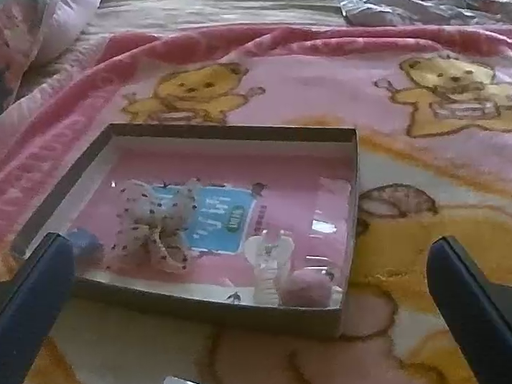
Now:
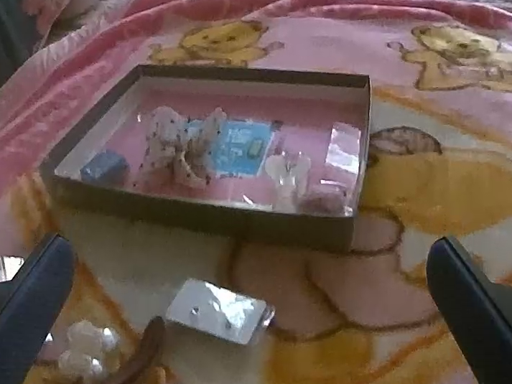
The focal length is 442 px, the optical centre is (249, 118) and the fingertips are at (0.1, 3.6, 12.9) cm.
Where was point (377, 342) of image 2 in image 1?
out of view
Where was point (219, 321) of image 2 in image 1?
out of view
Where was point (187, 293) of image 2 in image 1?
out of view
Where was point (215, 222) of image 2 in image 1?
[194, 311]
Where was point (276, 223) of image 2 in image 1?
[258, 313]
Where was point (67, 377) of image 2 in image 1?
out of view
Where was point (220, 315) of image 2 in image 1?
out of view
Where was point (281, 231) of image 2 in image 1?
[265, 319]
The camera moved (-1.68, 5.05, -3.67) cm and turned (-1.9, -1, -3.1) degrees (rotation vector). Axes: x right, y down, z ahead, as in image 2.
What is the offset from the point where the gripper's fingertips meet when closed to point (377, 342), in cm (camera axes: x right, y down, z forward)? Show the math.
Same point in image 1: out of view, so can't triangulate
Depth ≈ 26.5 cm
Right of the camera ≈ 8.7 cm
Down from the camera ≈ 15.3 cm
Offset = (right, down, depth) − fingertips = (8.7, 15.3, 26.5) − (0.1, 3.6, 12.9) = (8.6, 11.7, 13.6) cm
Is that point where the fingertips would close? no
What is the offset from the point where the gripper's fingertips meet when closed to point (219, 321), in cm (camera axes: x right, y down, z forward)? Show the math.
Same point in image 1: out of view, so can't triangulate
Depth ≈ 28.1 cm
Right of the camera ≈ -2.1 cm
Down from the camera ≈ 14.0 cm
Offset = (right, down, depth) − fingertips = (-2.1, 14.0, 28.1) − (0.1, 3.6, 12.9) = (-2.2, 10.4, 15.2) cm
Is that point where the fingertips would close? no
